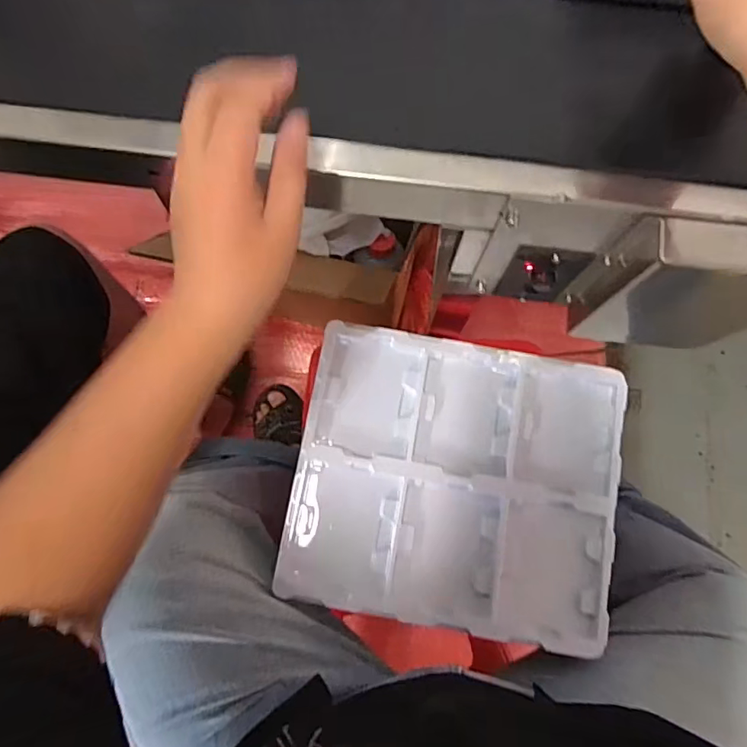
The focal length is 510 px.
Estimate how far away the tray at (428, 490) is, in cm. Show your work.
Edges: (298, 454), (614, 517)
Physical size ≈ 32.8 cm
Size in pixels = sqrt((614 - 298)^2 + (517 - 454)^2) = 322 px
Distance from the camera = focal length * physical size / size in pixels = 510 * 32.8 / 322 = 52.0 cm
